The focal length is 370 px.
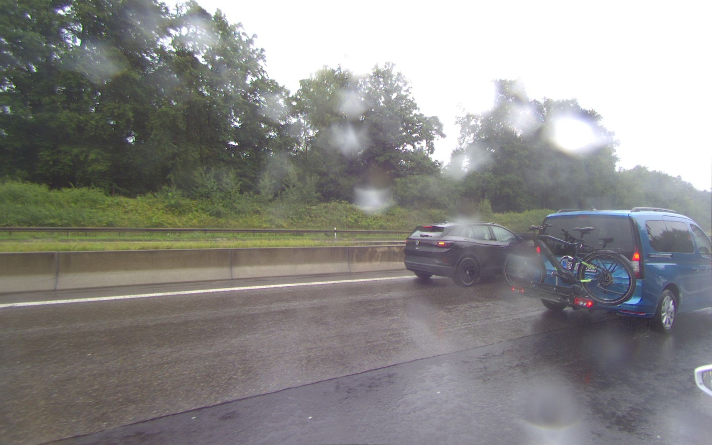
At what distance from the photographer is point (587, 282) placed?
4875 millimetres

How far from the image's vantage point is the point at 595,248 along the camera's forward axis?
4.82 m

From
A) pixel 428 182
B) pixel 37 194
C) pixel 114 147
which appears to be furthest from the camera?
pixel 428 182

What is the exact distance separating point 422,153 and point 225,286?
51152mm

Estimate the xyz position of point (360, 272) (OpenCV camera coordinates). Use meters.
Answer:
(0.06, 1.41, 11.27)

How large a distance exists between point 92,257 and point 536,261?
888 cm

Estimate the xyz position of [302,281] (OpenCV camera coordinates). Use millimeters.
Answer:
(-1602, 1520, 10308)

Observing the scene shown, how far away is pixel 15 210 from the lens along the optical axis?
1057 inches

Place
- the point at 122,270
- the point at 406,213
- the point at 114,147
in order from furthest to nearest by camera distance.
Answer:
the point at 406,213 > the point at 114,147 > the point at 122,270

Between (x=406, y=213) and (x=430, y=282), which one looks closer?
(x=430, y=282)

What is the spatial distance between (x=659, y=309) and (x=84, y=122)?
143 feet

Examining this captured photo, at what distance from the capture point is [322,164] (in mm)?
50465

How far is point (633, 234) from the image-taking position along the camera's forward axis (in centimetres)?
474

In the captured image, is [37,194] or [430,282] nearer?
[430,282]

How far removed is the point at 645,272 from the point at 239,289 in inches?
333

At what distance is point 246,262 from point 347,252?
3.07 meters

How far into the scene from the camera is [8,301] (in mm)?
6442

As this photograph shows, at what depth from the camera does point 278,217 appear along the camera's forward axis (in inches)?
1451

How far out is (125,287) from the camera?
8127 mm

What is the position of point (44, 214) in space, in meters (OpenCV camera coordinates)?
(-23.64, -0.74, 27.50)

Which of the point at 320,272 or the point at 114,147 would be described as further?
the point at 114,147

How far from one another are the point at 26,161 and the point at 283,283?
3963 cm

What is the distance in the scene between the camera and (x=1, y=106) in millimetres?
30954
